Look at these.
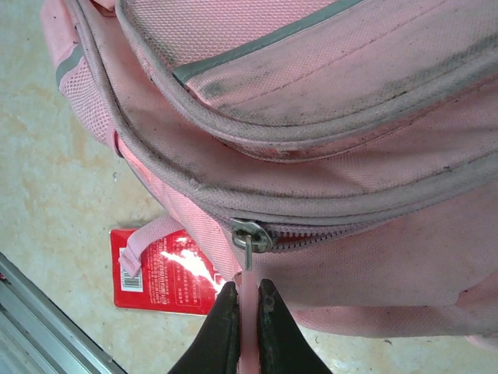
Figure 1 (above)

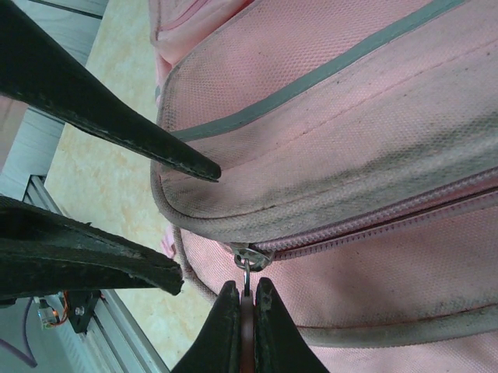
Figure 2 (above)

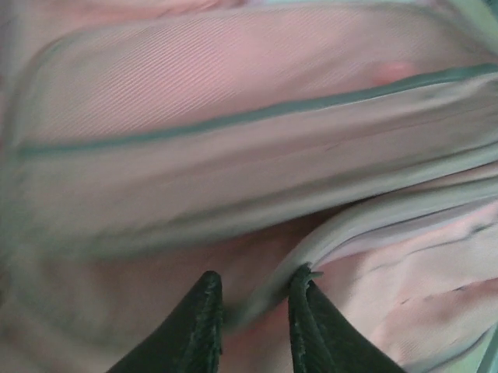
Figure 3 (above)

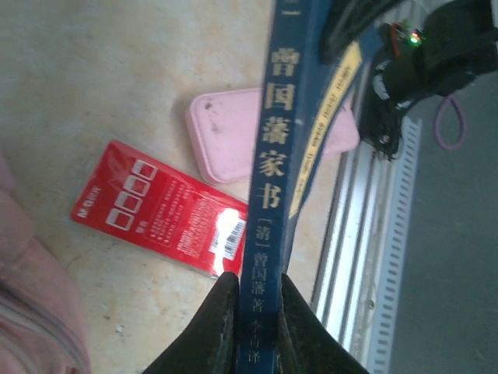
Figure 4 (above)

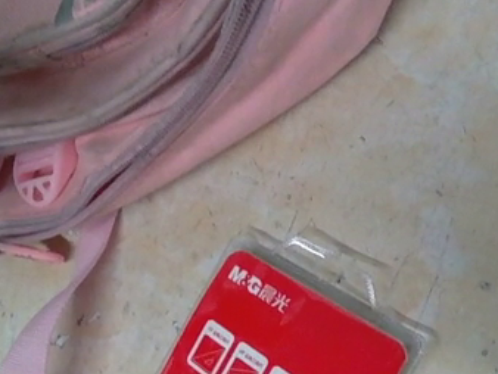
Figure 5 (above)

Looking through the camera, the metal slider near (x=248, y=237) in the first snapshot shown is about 0.109 metres away.
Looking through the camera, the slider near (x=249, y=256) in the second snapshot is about 0.108 metres away.
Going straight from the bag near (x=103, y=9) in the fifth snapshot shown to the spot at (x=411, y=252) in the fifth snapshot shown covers 0.138 metres.
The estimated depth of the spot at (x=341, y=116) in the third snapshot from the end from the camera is 0.173 metres.
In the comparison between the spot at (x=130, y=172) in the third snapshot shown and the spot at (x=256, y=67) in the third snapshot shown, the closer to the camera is the spot at (x=130, y=172) in the third snapshot shown.
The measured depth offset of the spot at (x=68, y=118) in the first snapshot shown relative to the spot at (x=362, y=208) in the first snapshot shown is 0.241 metres.
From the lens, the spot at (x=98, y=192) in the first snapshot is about 0.322 metres away.
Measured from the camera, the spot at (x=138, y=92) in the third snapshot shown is 0.160 metres away.
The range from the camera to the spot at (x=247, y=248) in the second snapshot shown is 0.108 metres.
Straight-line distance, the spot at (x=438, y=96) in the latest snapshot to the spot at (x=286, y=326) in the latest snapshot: 0.097 metres.
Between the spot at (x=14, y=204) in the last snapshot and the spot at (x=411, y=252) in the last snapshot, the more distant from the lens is the spot at (x=14, y=204) in the last snapshot.
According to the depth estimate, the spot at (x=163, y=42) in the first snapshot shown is 0.120 metres from the camera.
